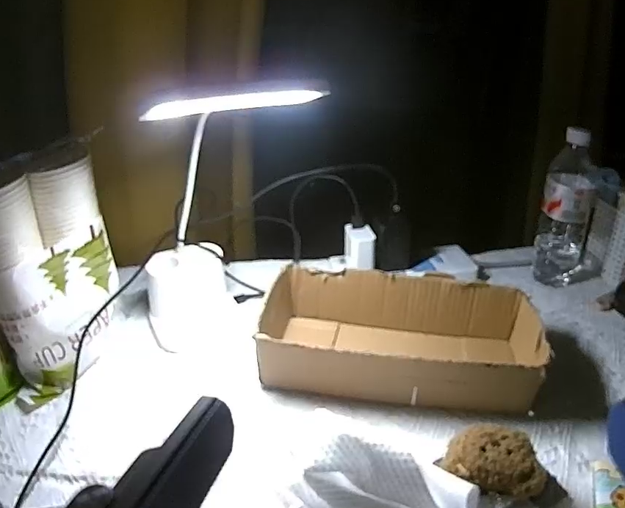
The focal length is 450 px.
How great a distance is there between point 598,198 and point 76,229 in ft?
2.212

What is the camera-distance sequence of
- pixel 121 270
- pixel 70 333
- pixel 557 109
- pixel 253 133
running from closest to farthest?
pixel 70 333 → pixel 121 270 → pixel 253 133 → pixel 557 109

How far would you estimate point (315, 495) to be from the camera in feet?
0.816

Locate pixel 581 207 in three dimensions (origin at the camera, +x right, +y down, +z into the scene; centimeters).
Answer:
(34.1, -6.4, 50.4)

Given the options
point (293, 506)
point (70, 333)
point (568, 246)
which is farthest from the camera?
point (568, 246)

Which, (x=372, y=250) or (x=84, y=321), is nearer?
(x=84, y=321)

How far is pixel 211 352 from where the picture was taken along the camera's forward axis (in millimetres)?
461

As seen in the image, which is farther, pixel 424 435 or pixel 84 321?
pixel 84 321

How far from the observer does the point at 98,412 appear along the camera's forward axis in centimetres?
37.8

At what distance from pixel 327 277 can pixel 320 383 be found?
127mm

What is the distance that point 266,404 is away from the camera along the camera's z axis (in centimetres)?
39.8

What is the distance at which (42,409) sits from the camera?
37.1 centimetres

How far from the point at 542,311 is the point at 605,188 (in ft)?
0.725

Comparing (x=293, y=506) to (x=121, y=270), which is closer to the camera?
(x=293, y=506)

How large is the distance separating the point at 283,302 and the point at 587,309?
38.9cm

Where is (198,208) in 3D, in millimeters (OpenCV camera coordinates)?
(-180, -70, 694)

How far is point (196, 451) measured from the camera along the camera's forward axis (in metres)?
0.095

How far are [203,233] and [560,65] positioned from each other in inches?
35.61

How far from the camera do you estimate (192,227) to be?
0.689 meters

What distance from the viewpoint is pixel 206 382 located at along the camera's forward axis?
0.421 m

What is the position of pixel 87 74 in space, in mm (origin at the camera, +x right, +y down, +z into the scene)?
(-296, -222, 491)

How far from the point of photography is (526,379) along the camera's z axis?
341mm

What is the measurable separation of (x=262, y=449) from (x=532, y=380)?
0.237m
